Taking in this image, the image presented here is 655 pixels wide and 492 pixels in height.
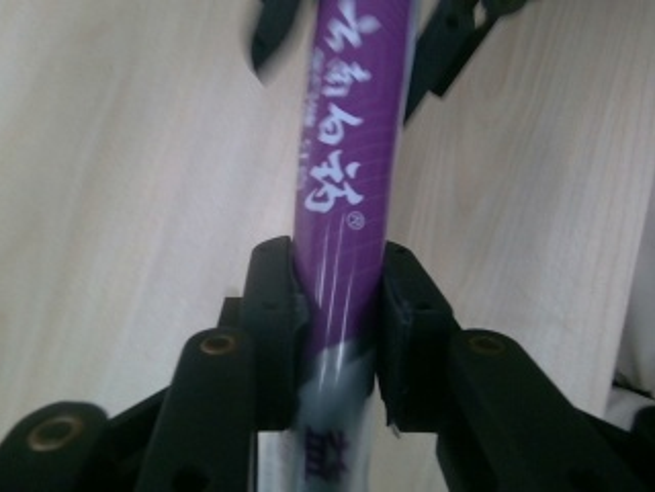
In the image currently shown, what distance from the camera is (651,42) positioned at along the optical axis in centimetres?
20.8

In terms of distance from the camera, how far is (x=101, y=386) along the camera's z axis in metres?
0.168

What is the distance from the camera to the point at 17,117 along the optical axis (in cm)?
17.9

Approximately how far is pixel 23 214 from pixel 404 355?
173 millimetres

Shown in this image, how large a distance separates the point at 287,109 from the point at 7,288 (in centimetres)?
13.8

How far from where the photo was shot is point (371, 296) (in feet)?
0.283

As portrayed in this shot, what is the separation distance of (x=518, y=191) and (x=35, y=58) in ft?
0.709

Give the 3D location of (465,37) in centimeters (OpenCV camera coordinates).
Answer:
(3.4, -5.2, 11.5)

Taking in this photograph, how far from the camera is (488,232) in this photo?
18.9 centimetres

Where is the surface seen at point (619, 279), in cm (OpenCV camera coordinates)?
(11.8, 1.4, 19.1)

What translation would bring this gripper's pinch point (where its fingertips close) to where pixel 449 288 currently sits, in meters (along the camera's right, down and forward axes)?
(0.050, 0.009, 0.071)

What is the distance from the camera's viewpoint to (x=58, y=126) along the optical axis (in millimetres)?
180

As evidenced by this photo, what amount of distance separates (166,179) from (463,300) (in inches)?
5.19

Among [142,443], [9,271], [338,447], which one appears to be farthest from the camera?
[9,271]

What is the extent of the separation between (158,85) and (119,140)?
0.030 meters

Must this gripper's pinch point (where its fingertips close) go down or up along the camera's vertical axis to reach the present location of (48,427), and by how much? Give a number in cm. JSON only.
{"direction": "down", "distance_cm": 1.6}

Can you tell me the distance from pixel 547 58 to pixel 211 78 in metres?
0.147

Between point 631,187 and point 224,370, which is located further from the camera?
point 631,187

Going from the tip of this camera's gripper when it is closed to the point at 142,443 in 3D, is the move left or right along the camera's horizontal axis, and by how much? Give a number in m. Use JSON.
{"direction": "left", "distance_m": 0.027}

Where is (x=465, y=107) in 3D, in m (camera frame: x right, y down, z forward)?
(0.059, -0.059, 0.196)

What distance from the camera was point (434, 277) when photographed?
18.5 centimetres

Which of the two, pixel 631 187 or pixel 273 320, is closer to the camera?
pixel 273 320

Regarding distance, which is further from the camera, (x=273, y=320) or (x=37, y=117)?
(x=37, y=117)

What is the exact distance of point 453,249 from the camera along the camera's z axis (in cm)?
18.7

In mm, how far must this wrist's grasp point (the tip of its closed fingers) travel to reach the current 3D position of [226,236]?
79

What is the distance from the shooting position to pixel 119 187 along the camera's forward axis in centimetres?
17.9

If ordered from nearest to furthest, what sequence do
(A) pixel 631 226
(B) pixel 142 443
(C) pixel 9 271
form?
(B) pixel 142 443 < (C) pixel 9 271 < (A) pixel 631 226
